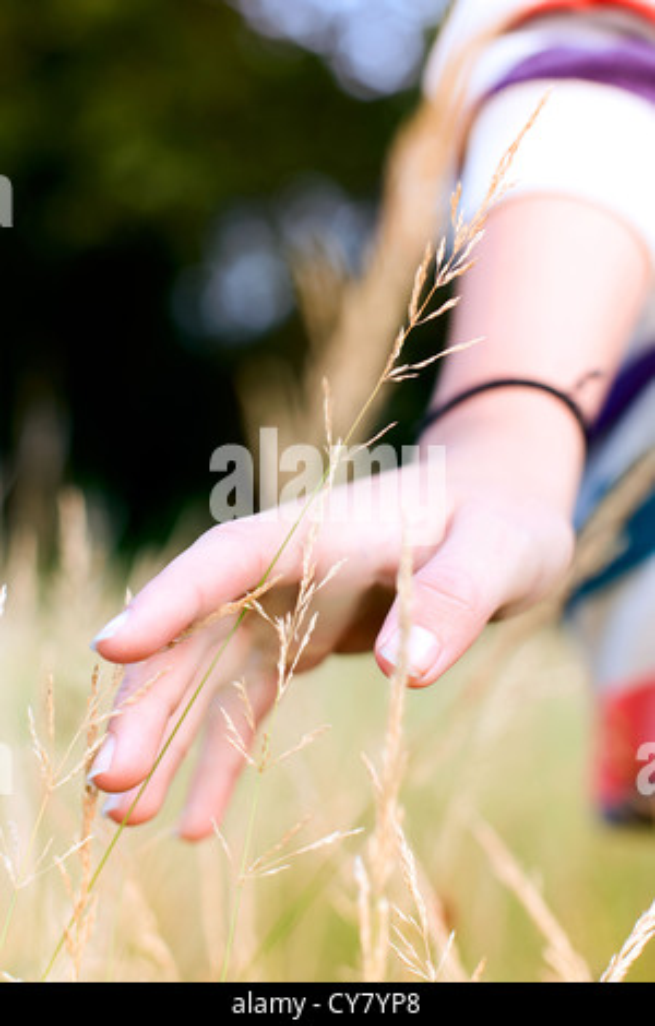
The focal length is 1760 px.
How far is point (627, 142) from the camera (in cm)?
60.5
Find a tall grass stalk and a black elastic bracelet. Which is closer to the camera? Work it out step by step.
Tall grass stalk: pixel (389, 376), depth ≈ 43.1 cm
Black elastic bracelet: pixel (507, 385), depth ≈ 55.4 cm
Compare the depths: 43.1 < 55.4
Closer to the camera: tall grass stalk
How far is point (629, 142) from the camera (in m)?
0.605
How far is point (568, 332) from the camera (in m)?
0.570
